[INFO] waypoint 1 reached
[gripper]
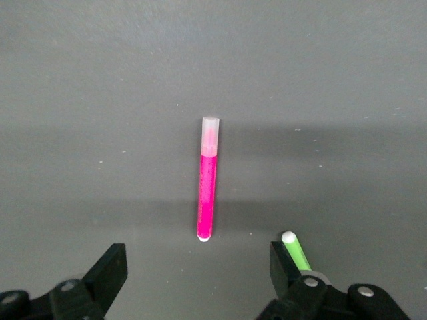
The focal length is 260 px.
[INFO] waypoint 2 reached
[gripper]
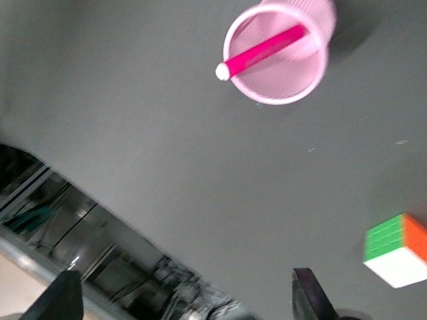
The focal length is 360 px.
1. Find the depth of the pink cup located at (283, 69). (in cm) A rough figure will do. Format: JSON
{"result_cm": 37}
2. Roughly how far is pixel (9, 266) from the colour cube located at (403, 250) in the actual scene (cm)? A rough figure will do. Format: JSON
{"result_cm": 123}
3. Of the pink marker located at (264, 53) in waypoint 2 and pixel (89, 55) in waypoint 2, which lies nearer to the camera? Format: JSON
{"result": "pink marker located at (264, 53) in waypoint 2"}
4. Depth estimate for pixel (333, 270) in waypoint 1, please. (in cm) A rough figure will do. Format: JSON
{"result_cm": 31}
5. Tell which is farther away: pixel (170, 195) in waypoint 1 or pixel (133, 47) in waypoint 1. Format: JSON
{"result": "pixel (170, 195) in waypoint 1"}
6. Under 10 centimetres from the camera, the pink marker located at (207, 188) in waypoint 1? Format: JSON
{"result": false}
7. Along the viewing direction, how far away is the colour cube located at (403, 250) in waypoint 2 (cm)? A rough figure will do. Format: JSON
{"result_cm": 44}
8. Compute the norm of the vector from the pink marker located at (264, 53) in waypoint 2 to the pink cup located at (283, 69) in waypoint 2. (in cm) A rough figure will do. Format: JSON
{"result_cm": 6}
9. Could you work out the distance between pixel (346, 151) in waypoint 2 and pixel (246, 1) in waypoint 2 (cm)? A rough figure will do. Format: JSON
{"result_cm": 22}
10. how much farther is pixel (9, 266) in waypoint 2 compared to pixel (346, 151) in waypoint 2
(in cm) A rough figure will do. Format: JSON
{"result_cm": 76}
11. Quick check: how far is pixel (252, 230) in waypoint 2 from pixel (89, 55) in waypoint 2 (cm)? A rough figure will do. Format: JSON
{"result_cm": 38}
